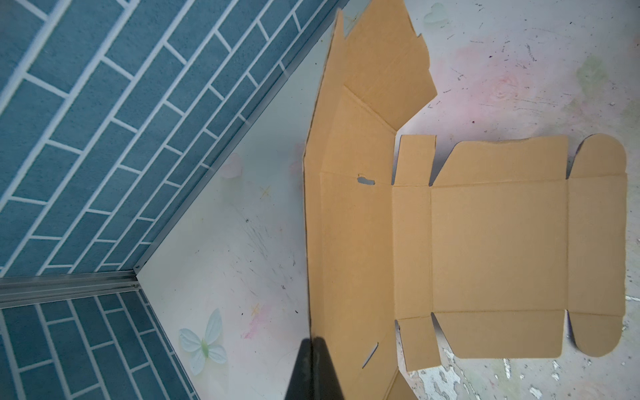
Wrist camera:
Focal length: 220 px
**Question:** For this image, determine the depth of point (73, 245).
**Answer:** 396 mm

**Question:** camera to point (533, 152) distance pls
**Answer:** 236 mm

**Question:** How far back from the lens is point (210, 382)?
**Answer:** 404 mm

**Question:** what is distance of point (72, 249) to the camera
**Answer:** 399 mm

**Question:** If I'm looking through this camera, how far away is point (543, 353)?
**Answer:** 232 mm

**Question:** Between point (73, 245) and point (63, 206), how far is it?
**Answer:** 89 mm

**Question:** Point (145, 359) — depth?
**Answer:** 459 mm

